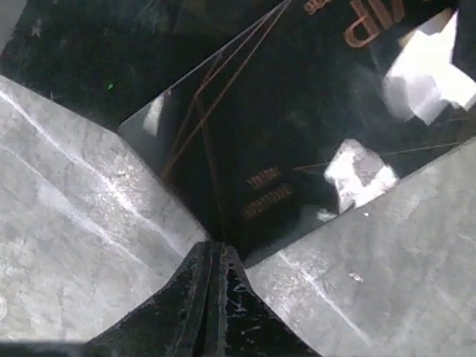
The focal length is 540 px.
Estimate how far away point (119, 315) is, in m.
0.160
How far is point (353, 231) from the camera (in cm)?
15.1
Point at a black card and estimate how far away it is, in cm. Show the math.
Position in the image: (278, 109)
Endpoints: (263, 16), (385, 189)
Span in the image = √((385 − 263)² + (189 − 16)²) = 212 px
Actual span ≈ 5.3 cm
Distance from the camera = focal length × actual span / span in the image = 540 × 5.3 / 212 = 13.5 cm
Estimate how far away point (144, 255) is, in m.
0.153
